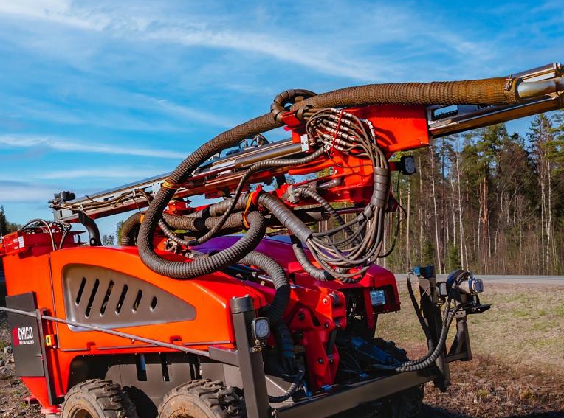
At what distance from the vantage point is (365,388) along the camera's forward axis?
5.51m

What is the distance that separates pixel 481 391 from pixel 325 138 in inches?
263

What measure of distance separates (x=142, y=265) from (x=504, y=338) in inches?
432

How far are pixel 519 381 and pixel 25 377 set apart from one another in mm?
7986

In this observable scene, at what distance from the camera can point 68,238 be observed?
7.63m

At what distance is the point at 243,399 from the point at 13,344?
384 cm

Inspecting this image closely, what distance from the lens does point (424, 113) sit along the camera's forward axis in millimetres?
4959

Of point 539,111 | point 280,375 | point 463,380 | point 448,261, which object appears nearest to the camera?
point 539,111

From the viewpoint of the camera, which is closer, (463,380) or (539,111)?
(539,111)

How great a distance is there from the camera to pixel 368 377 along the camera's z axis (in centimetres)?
609

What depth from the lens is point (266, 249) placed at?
24.0 feet

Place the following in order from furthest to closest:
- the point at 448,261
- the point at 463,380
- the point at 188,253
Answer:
the point at 448,261
the point at 463,380
the point at 188,253

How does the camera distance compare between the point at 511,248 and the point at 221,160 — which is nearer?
the point at 221,160

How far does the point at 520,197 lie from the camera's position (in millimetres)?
49790

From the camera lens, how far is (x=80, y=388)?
654 centimetres

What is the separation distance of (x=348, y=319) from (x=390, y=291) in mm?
623

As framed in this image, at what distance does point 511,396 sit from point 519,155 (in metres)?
42.8

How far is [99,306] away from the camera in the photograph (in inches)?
260

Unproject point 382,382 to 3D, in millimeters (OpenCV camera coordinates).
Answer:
(878, 1516, 5675)

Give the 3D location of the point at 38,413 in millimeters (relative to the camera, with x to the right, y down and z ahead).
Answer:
(-3210, 2710, 8692)

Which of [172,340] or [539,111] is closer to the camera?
[539,111]

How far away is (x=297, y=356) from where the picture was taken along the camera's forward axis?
5.78 meters

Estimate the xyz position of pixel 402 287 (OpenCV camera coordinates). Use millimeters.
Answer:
(3985, 2584, 21716)
